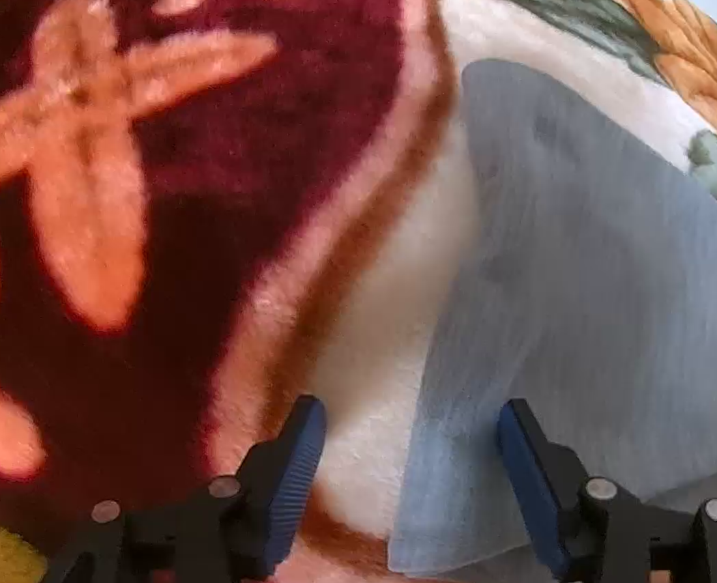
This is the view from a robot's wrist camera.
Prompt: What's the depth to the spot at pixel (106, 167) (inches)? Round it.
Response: In camera coordinates, the spot at pixel (106, 167) has a depth of 5 in.

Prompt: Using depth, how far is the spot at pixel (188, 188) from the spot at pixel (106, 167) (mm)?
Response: The real-world distance between the spot at pixel (188, 188) and the spot at pixel (106, 167) is approximately 36 mm.

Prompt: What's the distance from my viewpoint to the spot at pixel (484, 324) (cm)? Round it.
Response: Looking through the camera, the spot at pixel (484, 324) is about 14 cm away.

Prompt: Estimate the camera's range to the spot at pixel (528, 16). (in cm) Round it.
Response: The z-distance from the camera to the spot at pixel (528, 16) is 23 cm.

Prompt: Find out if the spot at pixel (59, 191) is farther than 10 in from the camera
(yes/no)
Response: No.

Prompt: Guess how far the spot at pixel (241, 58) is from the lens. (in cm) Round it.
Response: Seen from the camera, the spot at pixel (241, 58) lies at a depth of 16 cm.

